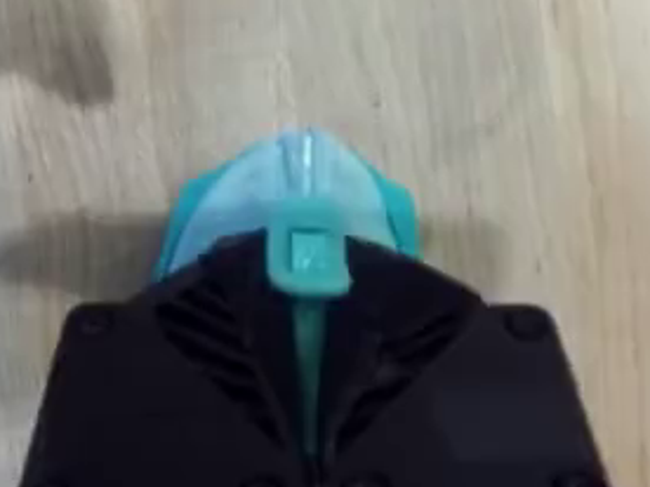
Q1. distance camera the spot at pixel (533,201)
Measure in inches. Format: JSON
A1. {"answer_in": 12.0}

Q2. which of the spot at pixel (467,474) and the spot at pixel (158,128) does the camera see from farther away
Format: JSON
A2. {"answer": "spot at pixel (158,128)"}

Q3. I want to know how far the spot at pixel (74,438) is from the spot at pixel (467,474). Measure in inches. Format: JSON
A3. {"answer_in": 2.5}

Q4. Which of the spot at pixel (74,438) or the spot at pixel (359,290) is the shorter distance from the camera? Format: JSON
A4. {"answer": "spot at pixel (74,438)"}

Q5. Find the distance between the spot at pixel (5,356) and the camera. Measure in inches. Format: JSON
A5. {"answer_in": 10.8}

